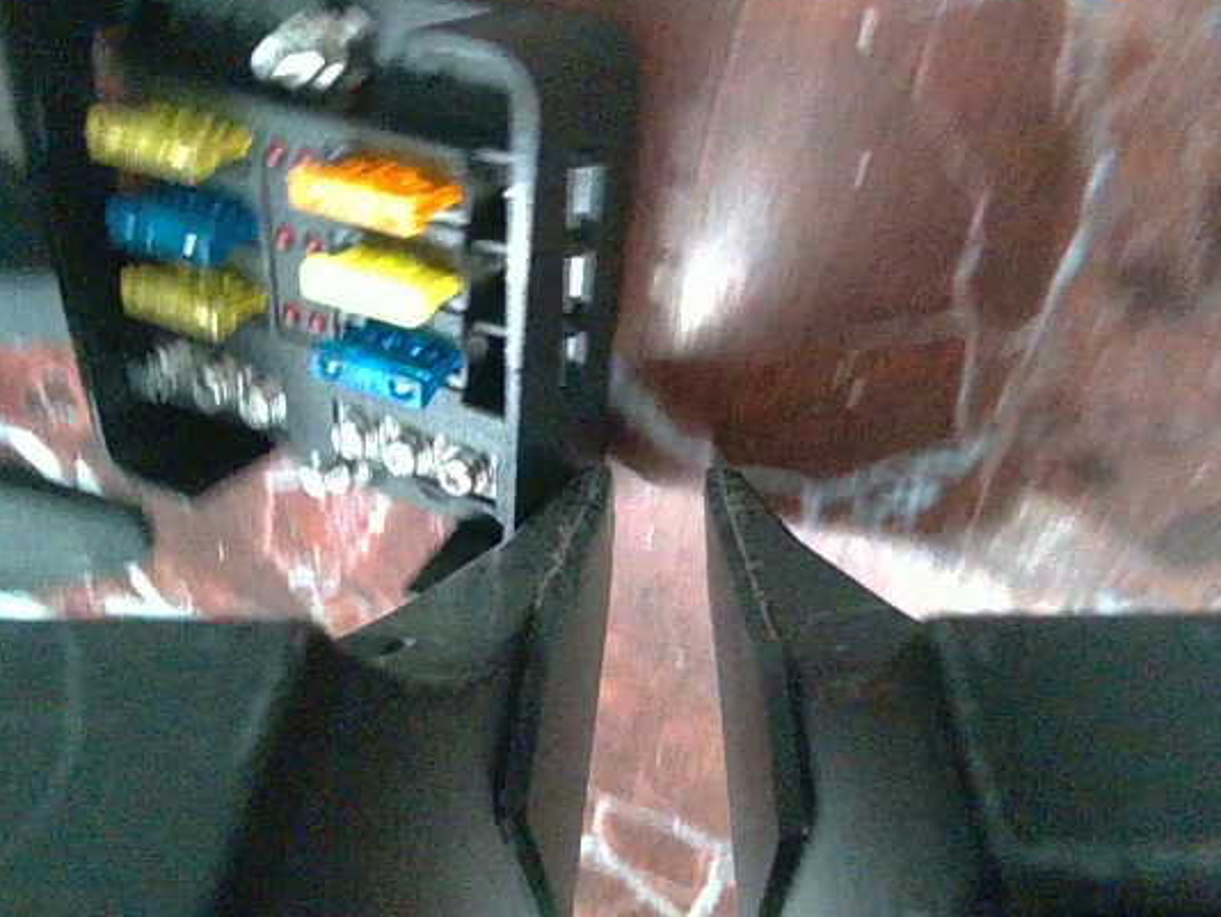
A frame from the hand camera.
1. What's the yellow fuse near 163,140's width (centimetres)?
1.1 centimetres
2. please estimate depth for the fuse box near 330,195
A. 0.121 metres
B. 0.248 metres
A.
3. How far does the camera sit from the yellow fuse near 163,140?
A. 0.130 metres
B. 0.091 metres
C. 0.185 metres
A.
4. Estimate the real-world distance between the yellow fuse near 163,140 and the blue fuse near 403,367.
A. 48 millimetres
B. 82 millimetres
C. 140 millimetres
A.
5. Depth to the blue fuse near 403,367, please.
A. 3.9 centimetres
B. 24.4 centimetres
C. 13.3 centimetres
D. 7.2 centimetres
C.
